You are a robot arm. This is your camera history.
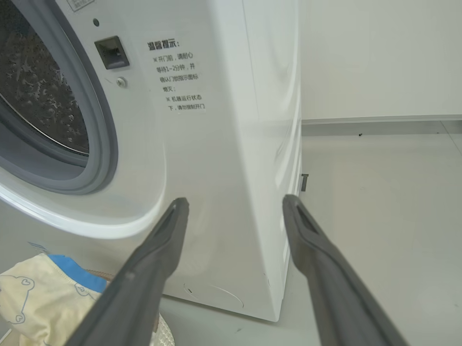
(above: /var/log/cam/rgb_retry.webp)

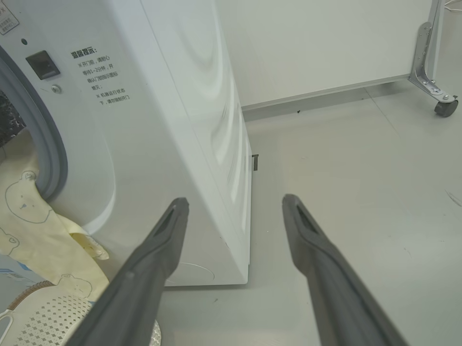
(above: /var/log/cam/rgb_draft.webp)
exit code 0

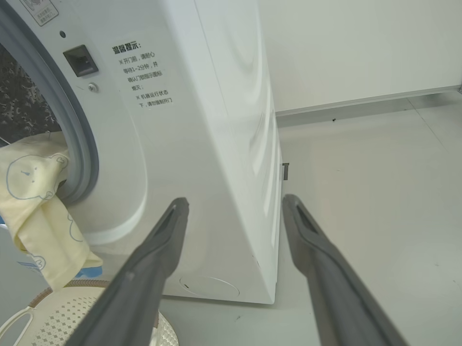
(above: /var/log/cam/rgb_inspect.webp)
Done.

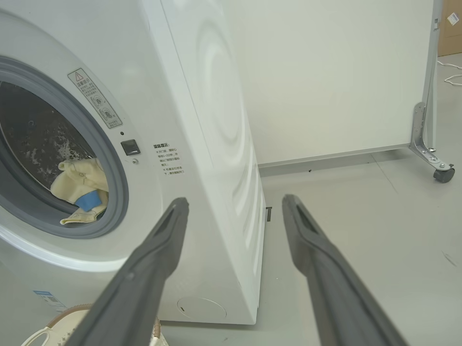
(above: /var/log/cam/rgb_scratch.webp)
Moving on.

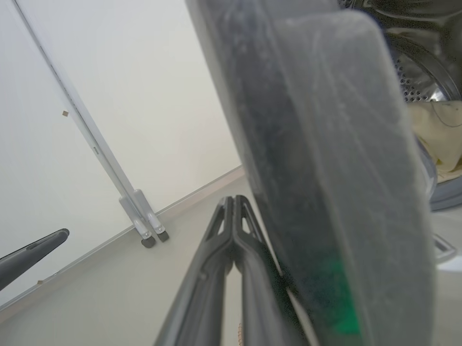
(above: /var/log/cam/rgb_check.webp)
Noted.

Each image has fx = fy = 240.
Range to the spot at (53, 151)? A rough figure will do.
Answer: 0.97 m
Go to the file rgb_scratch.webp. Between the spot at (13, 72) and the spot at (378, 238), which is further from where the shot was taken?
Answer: the spot at (378, 238)
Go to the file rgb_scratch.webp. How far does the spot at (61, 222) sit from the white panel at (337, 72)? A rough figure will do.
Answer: 0.91 m
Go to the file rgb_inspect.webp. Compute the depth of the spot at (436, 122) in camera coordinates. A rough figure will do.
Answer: 0.76 m
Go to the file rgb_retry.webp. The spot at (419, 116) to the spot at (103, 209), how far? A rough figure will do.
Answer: 0.91 m
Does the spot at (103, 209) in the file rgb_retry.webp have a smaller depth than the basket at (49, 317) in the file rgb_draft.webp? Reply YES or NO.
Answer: YES
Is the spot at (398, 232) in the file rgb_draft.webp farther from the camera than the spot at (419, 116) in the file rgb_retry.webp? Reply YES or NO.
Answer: NO
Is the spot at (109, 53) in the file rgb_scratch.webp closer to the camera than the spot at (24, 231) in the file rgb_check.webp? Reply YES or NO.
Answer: YES
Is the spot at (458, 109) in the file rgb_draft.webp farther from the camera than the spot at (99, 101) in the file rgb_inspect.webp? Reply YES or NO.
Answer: YES
